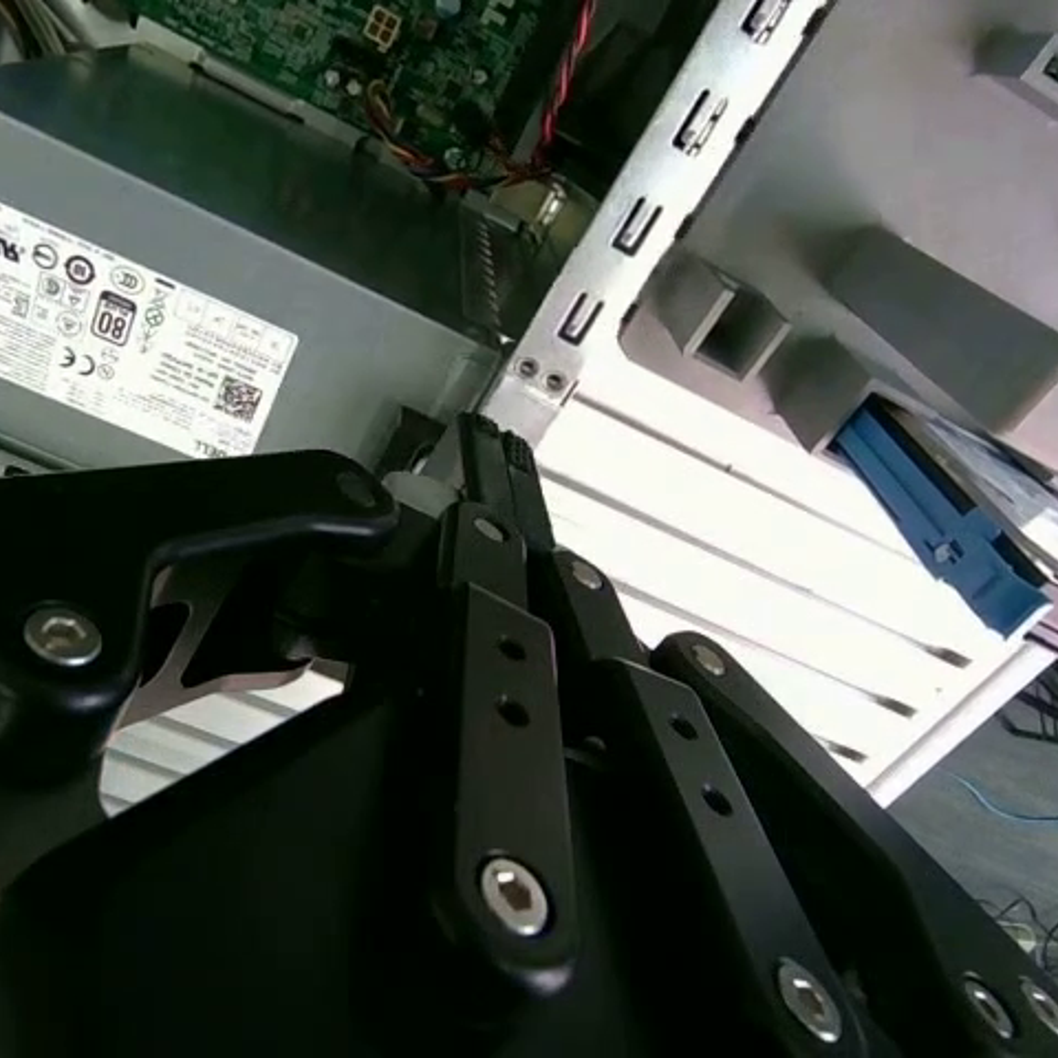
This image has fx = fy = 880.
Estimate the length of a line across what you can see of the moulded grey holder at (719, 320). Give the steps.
Actual size ≈ 3.1 cm
Edges: (691, 356), (735, 279)
Apparent size = √((735 - 691)² + (356 - 279)²) = 89 px
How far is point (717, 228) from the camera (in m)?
0.338
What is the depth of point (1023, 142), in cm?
31.5
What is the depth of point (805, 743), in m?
0.107
